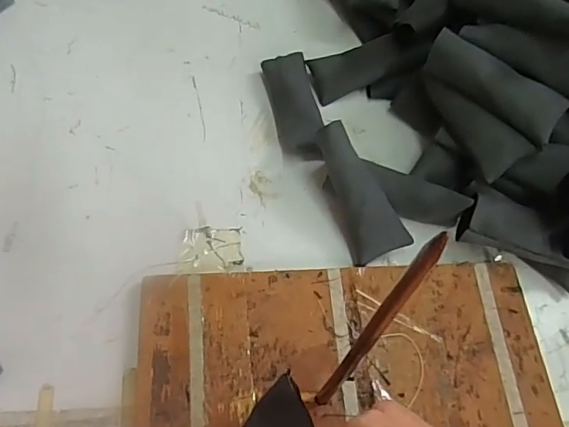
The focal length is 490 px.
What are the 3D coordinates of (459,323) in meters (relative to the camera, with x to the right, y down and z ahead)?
(0.121, 0.077, 0.349)

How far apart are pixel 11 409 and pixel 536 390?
0.344 metres

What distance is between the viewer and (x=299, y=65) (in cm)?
44.3

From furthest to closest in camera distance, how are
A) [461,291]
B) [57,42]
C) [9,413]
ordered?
1. [57,42]
2. [461,291]
3. [9,413]

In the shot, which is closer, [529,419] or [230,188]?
[529,419]

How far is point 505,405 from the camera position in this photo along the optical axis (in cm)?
32.5

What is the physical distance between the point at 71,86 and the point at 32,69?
4.5cm

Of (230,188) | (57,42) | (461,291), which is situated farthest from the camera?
(57,42)

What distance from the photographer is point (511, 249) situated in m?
0.364

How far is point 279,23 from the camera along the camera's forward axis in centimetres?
48.8

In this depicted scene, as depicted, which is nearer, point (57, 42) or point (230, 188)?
point (230, 188)

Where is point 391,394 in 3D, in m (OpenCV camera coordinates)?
(0.069, 0.117, 0.322)

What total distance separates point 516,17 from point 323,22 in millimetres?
189

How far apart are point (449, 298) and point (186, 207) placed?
0.208 m

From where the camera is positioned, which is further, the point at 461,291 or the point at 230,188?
the point at 230,188

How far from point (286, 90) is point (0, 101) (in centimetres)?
25.5

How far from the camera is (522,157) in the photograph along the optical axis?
370mm

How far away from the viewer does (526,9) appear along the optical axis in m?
0.354

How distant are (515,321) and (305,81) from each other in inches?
10.01

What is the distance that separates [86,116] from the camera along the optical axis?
41.8cm

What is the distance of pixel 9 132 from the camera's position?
15.98 inches

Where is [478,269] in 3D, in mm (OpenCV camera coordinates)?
(142, 41, 369)

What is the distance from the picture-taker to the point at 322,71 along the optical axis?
0.444 m
